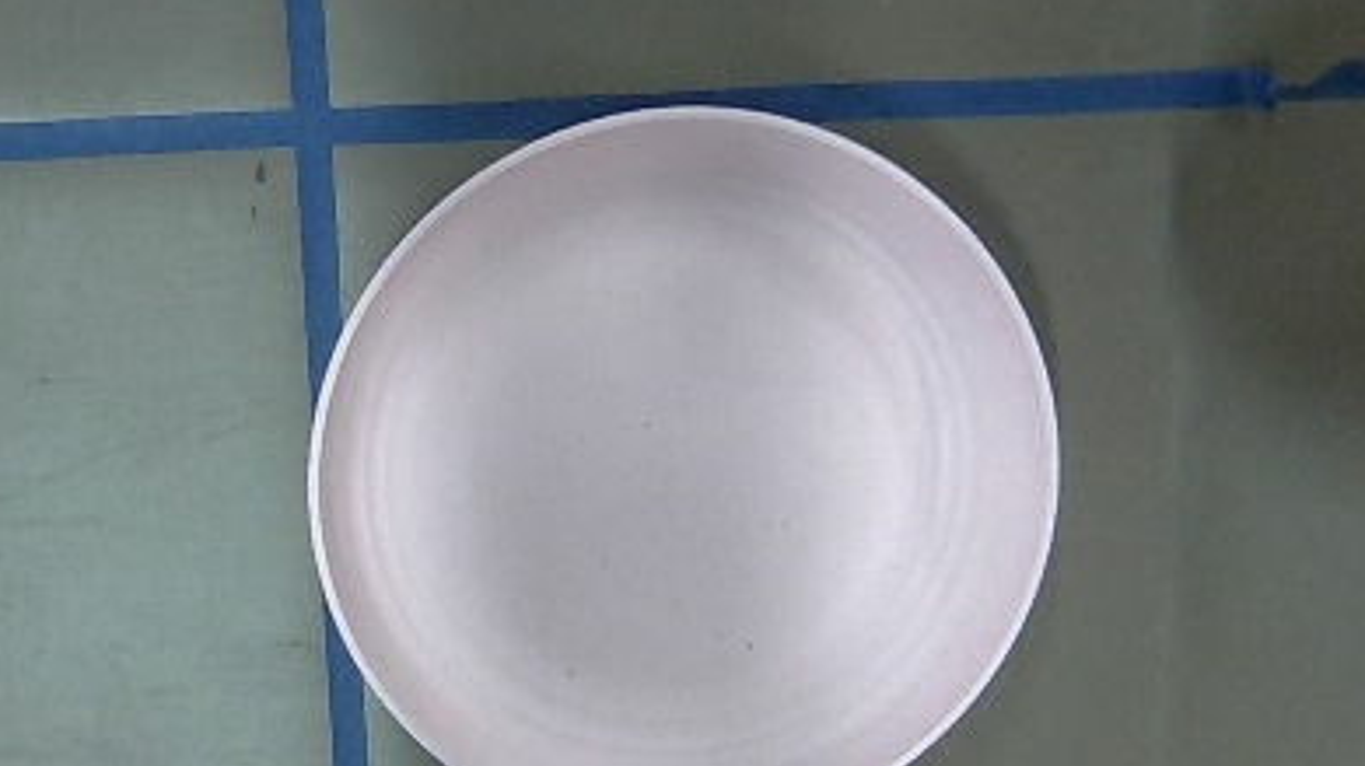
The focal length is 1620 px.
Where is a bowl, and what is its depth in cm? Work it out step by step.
Pixel: (687, 438)
Endpoints: (309, 475), (1055, 475)
Span in the image = 1055 - 309 = 746 px
Actual span ~ 19.9 cm
Distance = focal length * actual span / span in the image = 1620 * 19.9 / 746 = 43.2 cm
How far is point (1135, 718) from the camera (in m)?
0.475
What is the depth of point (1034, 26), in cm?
43.4
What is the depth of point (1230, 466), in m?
0.460
